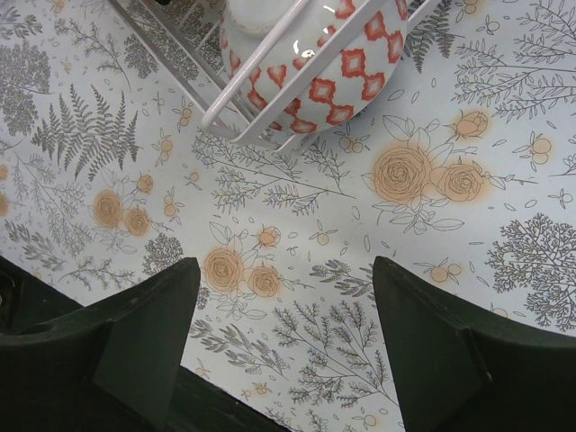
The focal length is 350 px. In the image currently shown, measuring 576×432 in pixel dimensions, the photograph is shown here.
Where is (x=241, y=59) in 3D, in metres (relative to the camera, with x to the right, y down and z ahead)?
(-0.026, -0.088, 0.194)

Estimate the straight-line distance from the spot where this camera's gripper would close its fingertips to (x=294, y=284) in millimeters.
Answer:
149

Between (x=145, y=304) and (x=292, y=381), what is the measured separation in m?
0.239

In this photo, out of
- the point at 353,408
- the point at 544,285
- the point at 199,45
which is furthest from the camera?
the point at 199,45

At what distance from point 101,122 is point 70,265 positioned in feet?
0.525

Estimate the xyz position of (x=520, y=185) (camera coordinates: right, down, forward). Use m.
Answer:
(0.154, -0.023, 0.232)

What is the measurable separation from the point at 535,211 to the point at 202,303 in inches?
10.81

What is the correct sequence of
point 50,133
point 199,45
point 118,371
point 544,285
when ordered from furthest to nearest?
point 50,133 > point 199,45 > point 544,285 > point 118,371

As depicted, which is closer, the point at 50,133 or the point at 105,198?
the point at 105,198

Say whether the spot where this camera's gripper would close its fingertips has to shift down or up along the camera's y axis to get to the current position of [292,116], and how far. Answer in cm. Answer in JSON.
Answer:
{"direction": "up", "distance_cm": 7.9}

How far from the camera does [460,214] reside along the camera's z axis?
24.6 centimetres

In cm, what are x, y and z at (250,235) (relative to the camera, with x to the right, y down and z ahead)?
(-3.3, 1.3, 30.6)

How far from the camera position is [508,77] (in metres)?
0.230

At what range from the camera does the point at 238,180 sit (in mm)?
307

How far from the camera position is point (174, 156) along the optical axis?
1.082 ft

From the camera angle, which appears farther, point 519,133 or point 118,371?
point 519,133

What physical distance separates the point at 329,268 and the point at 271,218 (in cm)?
6.4

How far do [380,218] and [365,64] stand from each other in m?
0.118

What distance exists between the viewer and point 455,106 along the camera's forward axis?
243 mm

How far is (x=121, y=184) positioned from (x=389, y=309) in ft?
1.032

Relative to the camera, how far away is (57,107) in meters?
0.381

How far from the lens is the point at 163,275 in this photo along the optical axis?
118mm

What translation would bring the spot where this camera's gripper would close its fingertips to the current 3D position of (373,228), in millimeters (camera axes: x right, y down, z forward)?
(65, -13, 119)

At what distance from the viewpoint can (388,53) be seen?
0.189 m

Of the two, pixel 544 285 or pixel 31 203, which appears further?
pixel 31 203

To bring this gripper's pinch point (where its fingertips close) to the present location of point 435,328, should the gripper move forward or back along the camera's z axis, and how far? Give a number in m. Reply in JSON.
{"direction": "back", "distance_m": 0.063}

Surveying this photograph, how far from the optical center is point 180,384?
0.344m
